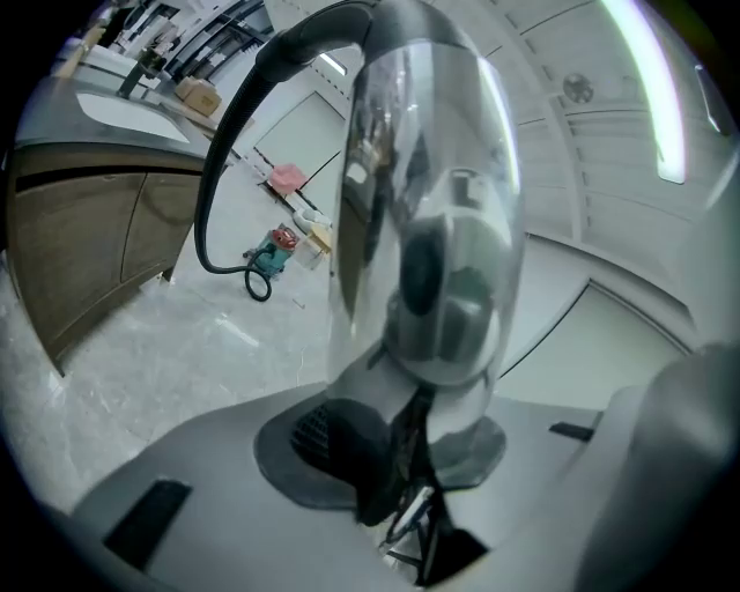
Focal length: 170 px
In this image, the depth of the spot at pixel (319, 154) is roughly 351cm.
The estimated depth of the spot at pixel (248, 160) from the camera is 292cm.
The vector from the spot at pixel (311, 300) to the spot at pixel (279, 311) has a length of 62cm.
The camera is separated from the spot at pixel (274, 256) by 148cm.
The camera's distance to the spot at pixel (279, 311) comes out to 139cm.
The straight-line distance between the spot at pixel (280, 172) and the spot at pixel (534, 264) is 487cm.
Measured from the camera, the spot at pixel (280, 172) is 316cm away.
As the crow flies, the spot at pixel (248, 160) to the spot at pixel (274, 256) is 370cm.
